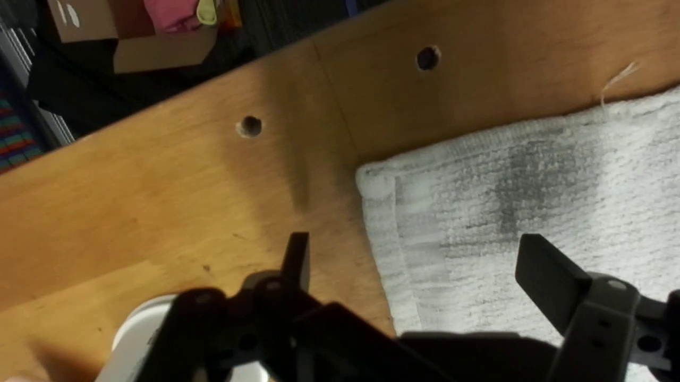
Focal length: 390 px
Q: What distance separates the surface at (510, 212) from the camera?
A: 0.181 metres
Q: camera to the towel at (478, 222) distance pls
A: 0.186 metres
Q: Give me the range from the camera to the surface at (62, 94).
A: 0.948 metres
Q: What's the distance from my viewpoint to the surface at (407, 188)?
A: 0.179 metres
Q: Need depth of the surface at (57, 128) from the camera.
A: 1.024 metres
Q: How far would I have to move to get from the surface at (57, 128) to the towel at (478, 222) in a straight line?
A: 1.181 metres
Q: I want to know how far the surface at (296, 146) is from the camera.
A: 0.176 metres
